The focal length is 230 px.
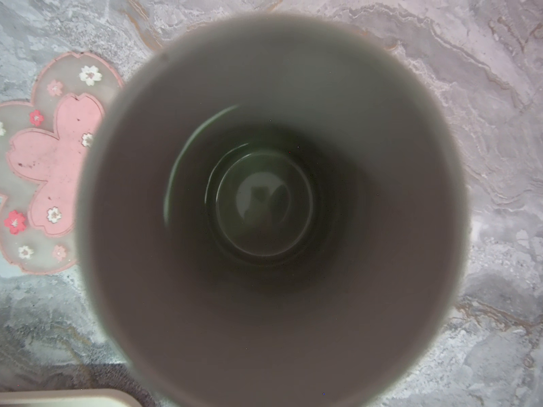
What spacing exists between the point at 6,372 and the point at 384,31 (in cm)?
38.2

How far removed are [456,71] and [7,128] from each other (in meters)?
0.36

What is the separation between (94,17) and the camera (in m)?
0.17

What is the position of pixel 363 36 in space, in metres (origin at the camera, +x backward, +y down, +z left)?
(-0.184, -0.129, -0.075)

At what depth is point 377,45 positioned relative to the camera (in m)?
0.19

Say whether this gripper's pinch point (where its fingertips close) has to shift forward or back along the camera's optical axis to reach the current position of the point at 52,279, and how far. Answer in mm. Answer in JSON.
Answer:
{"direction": "forward", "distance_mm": 77}

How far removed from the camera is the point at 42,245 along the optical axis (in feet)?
0.56

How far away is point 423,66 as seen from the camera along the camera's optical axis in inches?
7.52

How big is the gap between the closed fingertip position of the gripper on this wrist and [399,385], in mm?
174

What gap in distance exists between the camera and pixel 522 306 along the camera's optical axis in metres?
0.20

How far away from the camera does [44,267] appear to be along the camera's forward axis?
0.17m

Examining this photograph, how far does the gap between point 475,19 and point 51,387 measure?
0.44 metres

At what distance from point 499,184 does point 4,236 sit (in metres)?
0.40

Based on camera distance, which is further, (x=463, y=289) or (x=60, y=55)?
(x=463, y=289)

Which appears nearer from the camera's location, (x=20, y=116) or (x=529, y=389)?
(x=20, y=116)

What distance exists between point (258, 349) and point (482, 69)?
0.27m

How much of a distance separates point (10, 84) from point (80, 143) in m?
0.06

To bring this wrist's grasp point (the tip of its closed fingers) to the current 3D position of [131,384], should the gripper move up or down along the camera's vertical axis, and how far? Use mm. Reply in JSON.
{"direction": "down", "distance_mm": 80}

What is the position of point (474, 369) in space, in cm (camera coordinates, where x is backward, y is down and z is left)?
(-19.9, 13.5, -17.6)

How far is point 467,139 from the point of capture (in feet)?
0.64

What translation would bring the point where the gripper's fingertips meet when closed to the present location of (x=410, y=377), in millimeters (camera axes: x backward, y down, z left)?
(-99, 89, -117)

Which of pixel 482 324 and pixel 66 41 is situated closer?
pixel 66 41

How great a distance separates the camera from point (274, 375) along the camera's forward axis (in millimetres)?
65

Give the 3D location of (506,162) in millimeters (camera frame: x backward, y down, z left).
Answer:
(-198, -34, -207)

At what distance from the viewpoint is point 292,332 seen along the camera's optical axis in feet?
0.27
